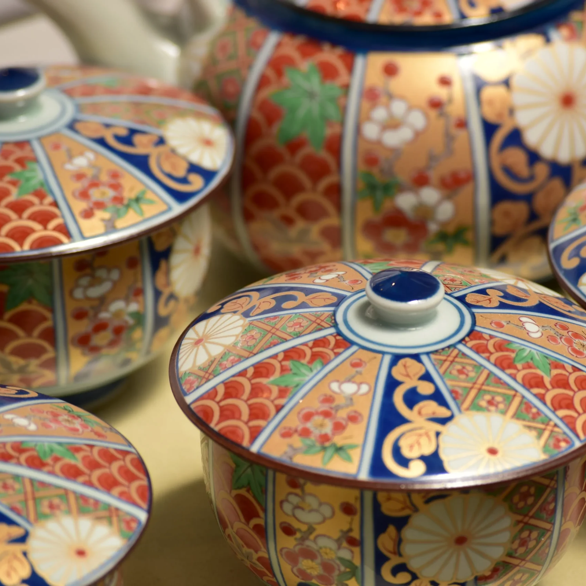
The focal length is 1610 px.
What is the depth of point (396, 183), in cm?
49.4
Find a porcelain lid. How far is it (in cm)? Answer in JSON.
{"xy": [402, 376], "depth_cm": 38.2}
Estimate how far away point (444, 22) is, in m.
0.49
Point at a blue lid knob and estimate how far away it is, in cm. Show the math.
Location: (404, 295)
Opposite edges: (365, 293), (443, 298)
Apparent span = sqrt((443 - 365)**2 + (298 - 293)**2) = 78 px
True span ~ 1.9 cm
Depth = focal length * true span / apparent span = 1610 * 1.9 / 78 = 39.2 cm
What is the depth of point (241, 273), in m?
0.57
